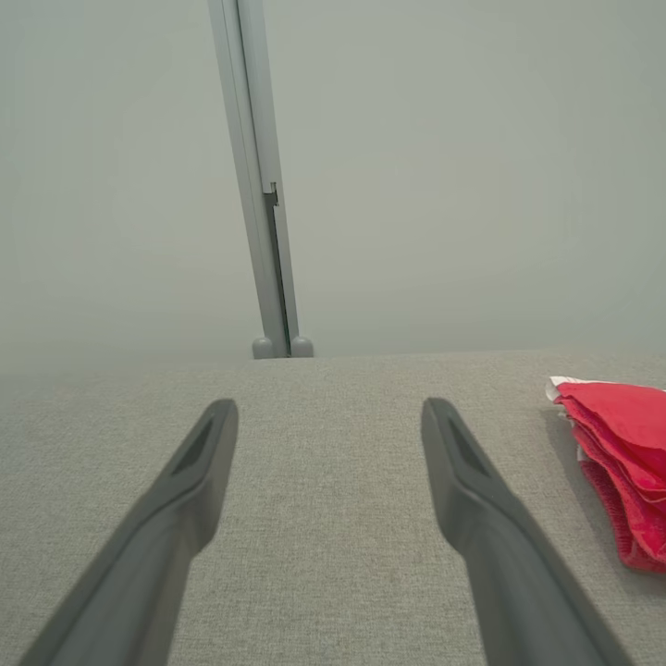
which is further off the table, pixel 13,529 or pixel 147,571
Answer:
Pixel 147,571
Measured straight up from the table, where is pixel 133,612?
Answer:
6.7 inches
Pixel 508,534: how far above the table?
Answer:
6.5 inches
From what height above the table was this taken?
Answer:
8.9 inches
